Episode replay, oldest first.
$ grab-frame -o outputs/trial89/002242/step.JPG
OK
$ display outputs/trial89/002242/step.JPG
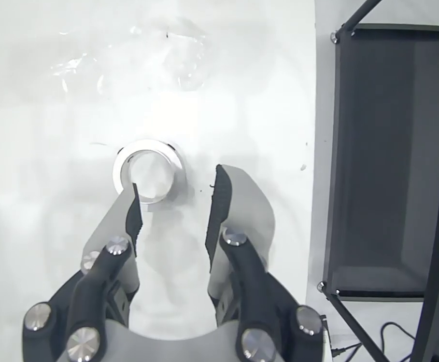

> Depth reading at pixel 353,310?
about 80.7 cm
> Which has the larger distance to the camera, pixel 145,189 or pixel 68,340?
pixel 145,189
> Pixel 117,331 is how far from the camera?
about 5.7 cm
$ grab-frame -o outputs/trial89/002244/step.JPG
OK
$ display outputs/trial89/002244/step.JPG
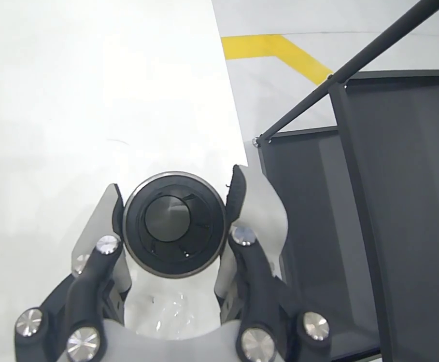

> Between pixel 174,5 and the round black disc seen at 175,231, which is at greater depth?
pixel 174,5
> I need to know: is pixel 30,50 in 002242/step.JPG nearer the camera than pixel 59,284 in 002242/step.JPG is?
yes
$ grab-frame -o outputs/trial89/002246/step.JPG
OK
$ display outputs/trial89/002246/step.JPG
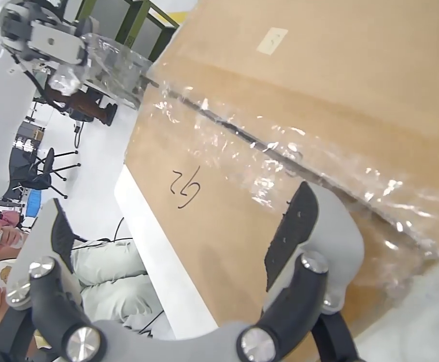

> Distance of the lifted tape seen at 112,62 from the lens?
about 23.3 cm
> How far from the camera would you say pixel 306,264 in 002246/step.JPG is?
about 7.5 cm
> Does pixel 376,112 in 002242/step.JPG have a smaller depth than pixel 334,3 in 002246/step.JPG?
no
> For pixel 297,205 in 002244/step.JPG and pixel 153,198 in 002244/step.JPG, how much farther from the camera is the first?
about 72.6 cm
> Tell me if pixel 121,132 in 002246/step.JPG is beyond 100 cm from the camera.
yes
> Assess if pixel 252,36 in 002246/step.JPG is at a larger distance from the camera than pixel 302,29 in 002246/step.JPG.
yes
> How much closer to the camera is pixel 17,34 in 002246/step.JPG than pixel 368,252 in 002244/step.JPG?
26.8 cm
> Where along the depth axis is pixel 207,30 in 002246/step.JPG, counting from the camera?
about 23.3 cm
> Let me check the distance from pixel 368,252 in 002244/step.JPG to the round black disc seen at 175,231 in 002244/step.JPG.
about 47.6 cm
